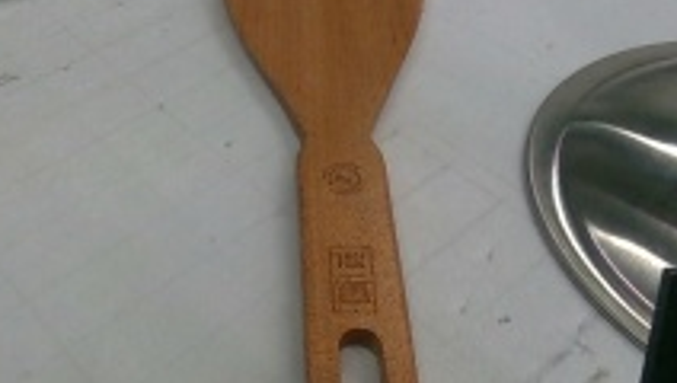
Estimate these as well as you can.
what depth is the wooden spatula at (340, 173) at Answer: 7.7 inches
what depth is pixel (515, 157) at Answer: 8.6 inches
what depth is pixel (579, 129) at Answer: 8.8 inches
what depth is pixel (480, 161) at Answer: 8.5 inches
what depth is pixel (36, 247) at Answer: 7.1 inches
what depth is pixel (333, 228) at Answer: 7.1 inches
